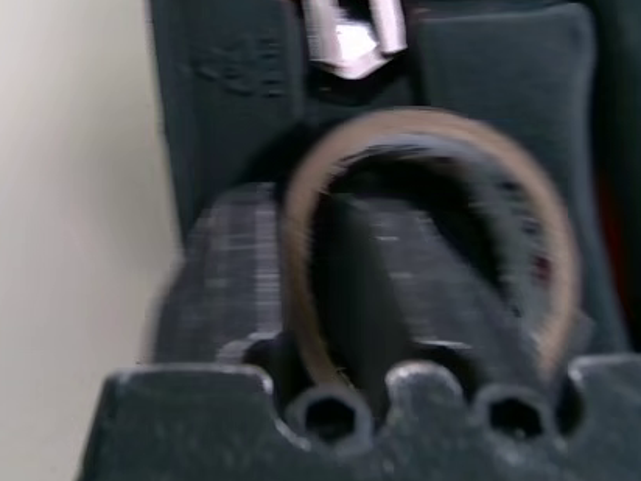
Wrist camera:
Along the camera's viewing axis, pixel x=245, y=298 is 68 mm out.
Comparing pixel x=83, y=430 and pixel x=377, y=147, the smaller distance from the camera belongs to pixel x=377, y=147.
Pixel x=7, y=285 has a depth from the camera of 124 mm.
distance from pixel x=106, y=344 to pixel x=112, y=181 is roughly 34 mm
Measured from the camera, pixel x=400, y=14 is 121 mm away.
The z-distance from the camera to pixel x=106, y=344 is 124 mm.
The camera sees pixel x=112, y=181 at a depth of 129 mm.
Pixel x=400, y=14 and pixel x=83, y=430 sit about 105 mm from each other.
